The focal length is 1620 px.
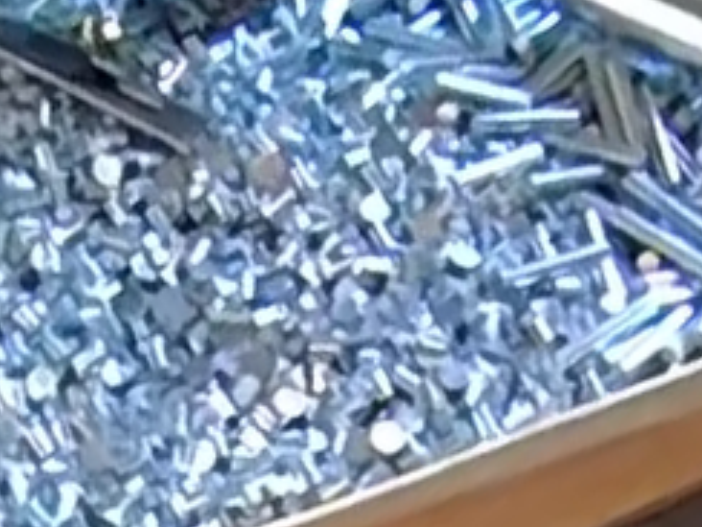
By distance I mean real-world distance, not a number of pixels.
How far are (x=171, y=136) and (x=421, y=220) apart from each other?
0.197ft

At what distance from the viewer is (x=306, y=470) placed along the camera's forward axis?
326mm

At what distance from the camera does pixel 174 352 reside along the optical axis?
0.343 m

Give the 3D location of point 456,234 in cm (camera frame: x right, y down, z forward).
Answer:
(2.4, -0.7, 36.9)

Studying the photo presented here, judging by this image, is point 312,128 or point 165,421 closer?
point 165,421

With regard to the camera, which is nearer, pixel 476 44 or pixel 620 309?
pixel 620 309

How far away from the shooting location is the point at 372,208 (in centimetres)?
37.0

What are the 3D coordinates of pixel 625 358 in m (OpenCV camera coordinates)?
(0.059, 0.021, 0.357)

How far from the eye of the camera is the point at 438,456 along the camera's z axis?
1.091 ft

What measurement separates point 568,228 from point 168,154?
9.5 cm

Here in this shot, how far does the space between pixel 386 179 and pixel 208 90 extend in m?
0.048

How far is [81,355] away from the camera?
0.331 metres

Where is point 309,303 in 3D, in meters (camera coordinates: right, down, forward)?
(-0.009, 0.009, 0.352)

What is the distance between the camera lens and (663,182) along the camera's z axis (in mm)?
393

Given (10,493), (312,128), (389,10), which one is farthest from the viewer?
(389,10)

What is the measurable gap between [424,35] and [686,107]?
0.068 metres

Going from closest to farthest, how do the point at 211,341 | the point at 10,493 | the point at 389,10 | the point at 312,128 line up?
the point at 10,493, the point at 211,341, the point at 312,128, the point at 389,10

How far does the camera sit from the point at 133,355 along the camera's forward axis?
341 mm

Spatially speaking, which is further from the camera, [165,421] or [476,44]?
[476,44]

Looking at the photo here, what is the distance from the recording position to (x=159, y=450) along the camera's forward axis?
0.327 meters

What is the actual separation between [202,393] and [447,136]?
93mm

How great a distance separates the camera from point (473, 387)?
0.343 metres

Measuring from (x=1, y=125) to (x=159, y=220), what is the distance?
0.045m
